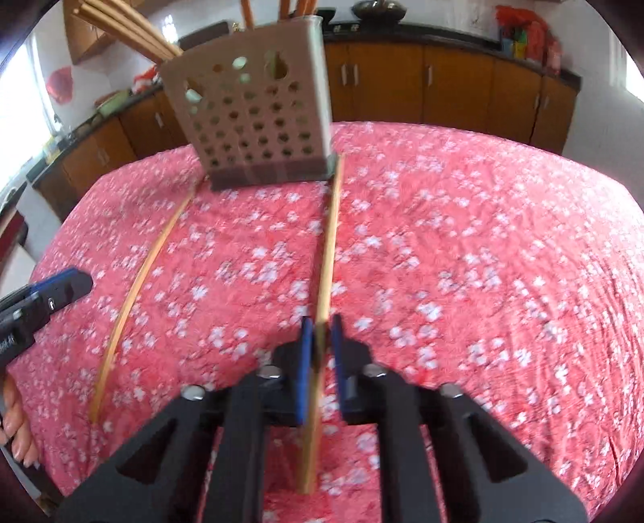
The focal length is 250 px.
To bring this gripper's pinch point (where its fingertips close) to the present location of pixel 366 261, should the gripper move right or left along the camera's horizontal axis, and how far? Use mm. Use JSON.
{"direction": "right", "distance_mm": 27}

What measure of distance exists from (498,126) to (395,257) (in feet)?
5.082

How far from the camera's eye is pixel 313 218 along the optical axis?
183 millimetres

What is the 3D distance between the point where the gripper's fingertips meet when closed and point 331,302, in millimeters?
17

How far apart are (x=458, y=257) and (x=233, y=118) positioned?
198mm

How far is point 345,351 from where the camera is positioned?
0.275ft

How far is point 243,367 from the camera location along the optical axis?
0.393 ft

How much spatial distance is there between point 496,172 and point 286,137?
8.55 inches

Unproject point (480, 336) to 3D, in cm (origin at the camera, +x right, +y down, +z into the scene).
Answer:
(8.8, 4.1, 11.2)

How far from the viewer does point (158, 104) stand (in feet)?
3.378

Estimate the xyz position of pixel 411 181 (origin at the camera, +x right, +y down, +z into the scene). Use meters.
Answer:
(0.080, -0.071, 0.202)

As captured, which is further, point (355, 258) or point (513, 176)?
point (513, 176)

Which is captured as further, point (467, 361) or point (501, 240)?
point (501, 240)

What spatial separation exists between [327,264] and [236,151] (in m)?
0.134

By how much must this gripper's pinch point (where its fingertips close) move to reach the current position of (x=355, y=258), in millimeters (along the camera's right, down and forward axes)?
(20, -39, 27)

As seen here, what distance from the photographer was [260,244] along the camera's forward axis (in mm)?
173

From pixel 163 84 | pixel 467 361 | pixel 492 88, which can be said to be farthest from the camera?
pixel 492 88

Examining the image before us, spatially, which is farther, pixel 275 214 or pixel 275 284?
pixel 275 214

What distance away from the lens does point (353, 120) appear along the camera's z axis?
3.851 feet

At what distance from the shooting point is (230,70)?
13.1 cm

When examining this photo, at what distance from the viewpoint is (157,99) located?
39.64 inches

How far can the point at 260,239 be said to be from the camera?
0.579ft

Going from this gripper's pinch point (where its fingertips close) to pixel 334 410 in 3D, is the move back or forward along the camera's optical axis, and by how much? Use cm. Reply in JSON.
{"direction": "back", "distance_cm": 2.7}

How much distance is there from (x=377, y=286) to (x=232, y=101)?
6.79 inches

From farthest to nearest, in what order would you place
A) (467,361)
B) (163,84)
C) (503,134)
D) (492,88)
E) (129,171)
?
(503,134)
(492,88)
(129,171)
(163,84)
(467,361)

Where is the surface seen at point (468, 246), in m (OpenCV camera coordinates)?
(0.102, -0.010, 0.151)
